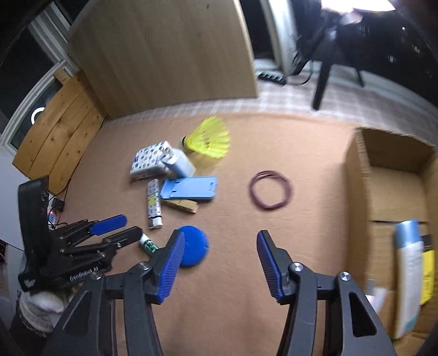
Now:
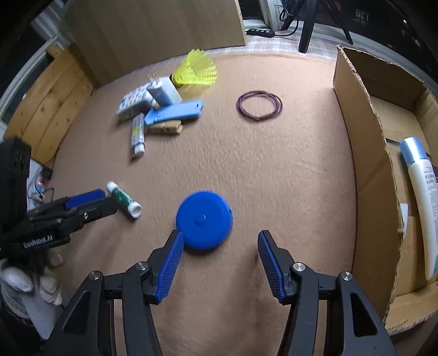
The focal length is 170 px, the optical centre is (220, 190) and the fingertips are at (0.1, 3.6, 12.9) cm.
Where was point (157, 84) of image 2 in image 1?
[171, 158]
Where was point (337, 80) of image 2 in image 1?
[348, 159]
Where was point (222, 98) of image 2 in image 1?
[235, 175]
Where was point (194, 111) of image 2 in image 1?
[208, 193]
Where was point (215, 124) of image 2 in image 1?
[229, 208]
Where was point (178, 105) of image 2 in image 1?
[192, 179]
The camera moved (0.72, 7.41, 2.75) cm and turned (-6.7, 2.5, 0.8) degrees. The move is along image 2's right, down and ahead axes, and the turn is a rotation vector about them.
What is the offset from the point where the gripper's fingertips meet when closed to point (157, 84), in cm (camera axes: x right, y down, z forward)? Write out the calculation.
Same point in image 1: (171, 158)
Lens distortion: too large to triangulate
Depth by eye ≈ 18.4 cm
Right of the camera ≈ -8.4 cm
Down from the camera ≈ -14.2 cm
From the fingertips = (right, down, depth) - fingertips = (-8.4, -14.2, 18.4) - (0.1, 3.6, 12.9) = (-8.5, -17.8, 5.5) cm
Would closing now pinch that exact spot? no
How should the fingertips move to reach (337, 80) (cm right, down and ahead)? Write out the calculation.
Same point in image 1: (348, 159)
Lens distortion: too large to triangulate
Depth by eye ≈ 13.5 cm
Right of the camera ≈ 14.2 cm
Down from the camera ≈ -13.2 cm
From the fingertips = (right, down, depth) - fingertips = (14.2, -13.2, 13.5) - (0.1, 3.6, 12.9) = (14.1, -16.8, 0.6) cm
Would closing now pinch that exact spot? no
